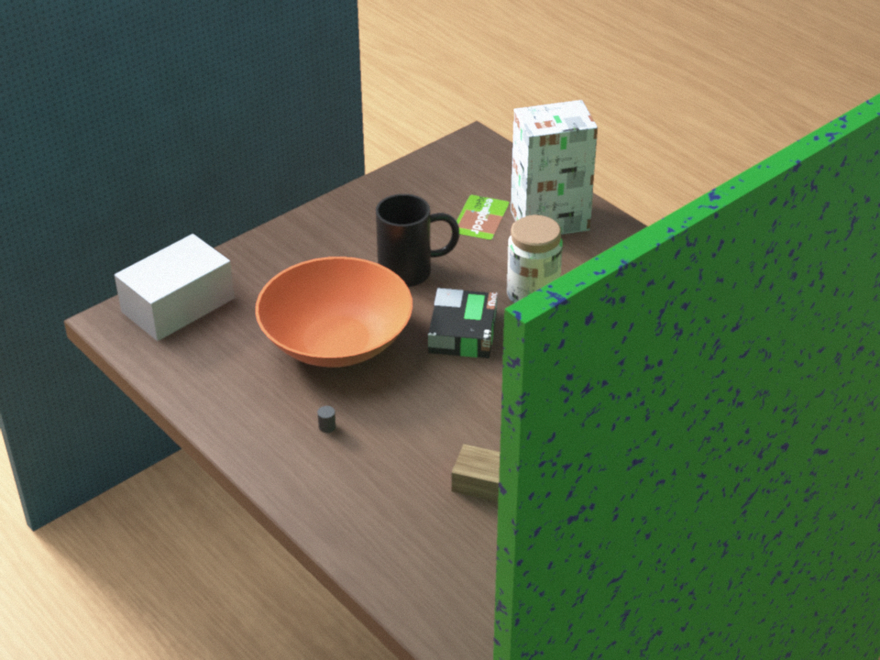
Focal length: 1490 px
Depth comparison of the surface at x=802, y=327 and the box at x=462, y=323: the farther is the box at x=462, y=323.
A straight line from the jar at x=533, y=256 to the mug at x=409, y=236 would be 0.15 meters long.
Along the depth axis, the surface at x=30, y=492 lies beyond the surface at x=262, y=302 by 0.56 meters.
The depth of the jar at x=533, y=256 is 1.74 meters.
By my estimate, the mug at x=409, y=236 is 1.78 meters from the camera.
